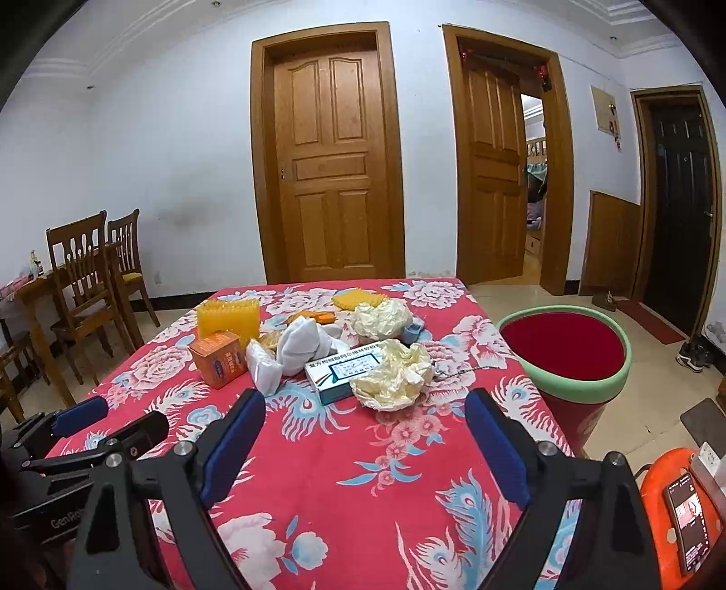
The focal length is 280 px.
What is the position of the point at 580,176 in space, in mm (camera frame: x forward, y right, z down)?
(1427, 1638, -1053)

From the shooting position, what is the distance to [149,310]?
1647mm

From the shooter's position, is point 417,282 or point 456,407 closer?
point 456,407

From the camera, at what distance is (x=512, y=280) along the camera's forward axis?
219.1 centimetres

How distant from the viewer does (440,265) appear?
1.827 m

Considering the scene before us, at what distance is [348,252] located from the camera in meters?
2.018

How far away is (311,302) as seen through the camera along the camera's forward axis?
48.7cm

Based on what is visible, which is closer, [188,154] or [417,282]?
[417,282]

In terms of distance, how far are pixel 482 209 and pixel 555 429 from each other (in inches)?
82.66

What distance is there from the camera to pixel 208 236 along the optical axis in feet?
5.827

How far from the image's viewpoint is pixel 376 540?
127mm

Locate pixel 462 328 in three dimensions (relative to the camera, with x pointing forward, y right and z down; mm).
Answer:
(369, 137, 17)

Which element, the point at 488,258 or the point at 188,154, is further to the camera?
the point at 488,258

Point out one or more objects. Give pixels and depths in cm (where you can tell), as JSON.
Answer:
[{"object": "orange carton", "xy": [218, 359], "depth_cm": 26.3}, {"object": "phone", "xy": [688, 518]}, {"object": "orange stool", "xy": [658, 499]}, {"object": "white plastic wrap", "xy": [291, 350], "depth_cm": 26.7}]

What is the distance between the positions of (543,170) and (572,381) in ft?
12.334

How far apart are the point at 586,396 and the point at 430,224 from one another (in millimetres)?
1623

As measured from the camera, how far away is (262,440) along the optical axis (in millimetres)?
206

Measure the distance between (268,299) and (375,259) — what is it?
1.578 m
